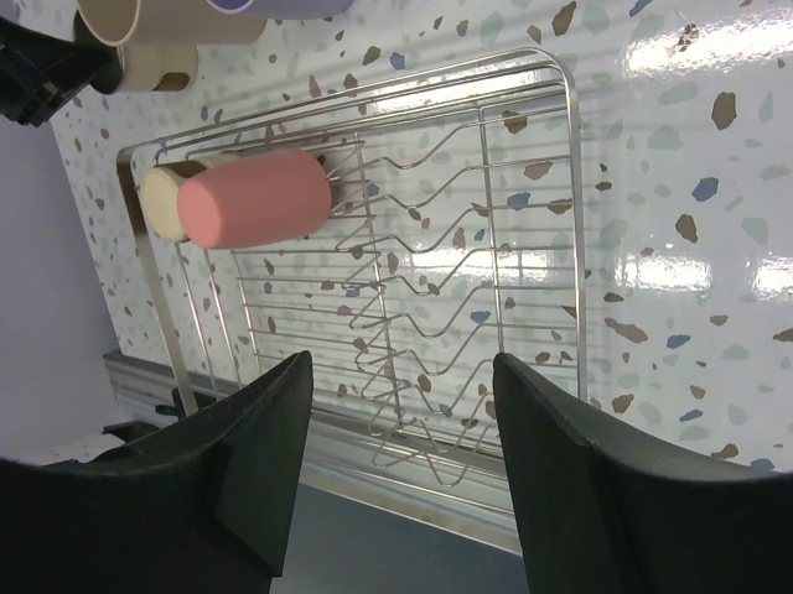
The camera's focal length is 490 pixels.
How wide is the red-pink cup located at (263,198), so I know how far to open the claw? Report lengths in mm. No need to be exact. 67
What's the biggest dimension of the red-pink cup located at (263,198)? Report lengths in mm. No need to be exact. 121
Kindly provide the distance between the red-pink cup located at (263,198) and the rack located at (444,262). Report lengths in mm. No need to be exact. 155
